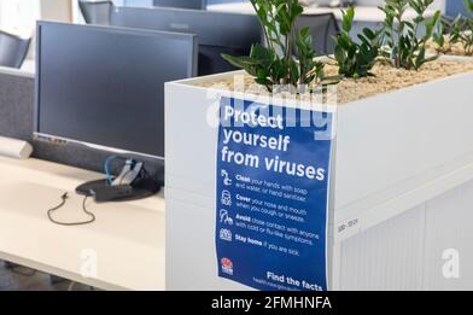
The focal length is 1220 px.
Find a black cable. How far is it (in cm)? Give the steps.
Location: (71, 223)
Endpoints: (47, 211), (95, 216)
Apparent span = √((95 - 47)² + (216 - 211)²) = 48 px
True span ≈ 15.1 cm
Distance from the camera = focal length · true span / apparent span = 1220 · 15.1 / 48 = 383.8 cm
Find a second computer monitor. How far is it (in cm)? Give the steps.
Location: (202, 27)
Endpoints: (112, 12), (260, 41)
Apparent span = √((260 - 112)² + (41 - 12)²) = 151 px
True span ≈ 51.8 cm
Distance from the camera = focal length · true span / apparent span = 1220 · 51.8 / 151 = 418.5 cm
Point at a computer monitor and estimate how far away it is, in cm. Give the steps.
Location: (107, 85)
Endpoints: (36, 92), (193, 75)
Apparent span = √((193 - 36)² + (92 - 75)²) = 158 px
True span ≈ 50.7 cm
Distance from the camera = focal length · true span / apparent span = 1220 · 50.7 / 158 = 391.5 cm
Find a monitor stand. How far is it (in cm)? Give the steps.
Location: (120, 191)
Endpoints: (76, 191), (161, 188)
Apparent span = √((161 - 76)² + (191 - 188)²) = 85 px
True span ≈ 27.5 cm
Distance from the camera = focal length · true span / apparent span = 1220 · 27.5 / 85 = 394.7 cm
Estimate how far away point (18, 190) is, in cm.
402.6
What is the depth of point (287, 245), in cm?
286.2
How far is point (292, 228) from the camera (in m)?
2.848
